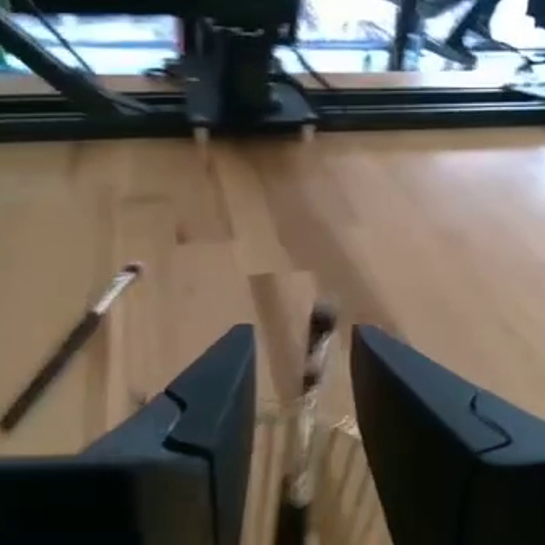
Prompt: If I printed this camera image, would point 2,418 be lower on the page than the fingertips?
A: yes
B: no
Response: A

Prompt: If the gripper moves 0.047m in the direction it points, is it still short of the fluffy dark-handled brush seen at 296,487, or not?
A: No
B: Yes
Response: B

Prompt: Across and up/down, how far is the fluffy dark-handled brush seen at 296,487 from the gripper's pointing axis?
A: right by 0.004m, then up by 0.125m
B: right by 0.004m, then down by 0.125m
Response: B

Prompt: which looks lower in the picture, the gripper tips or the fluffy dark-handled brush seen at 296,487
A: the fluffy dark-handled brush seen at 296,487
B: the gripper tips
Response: A

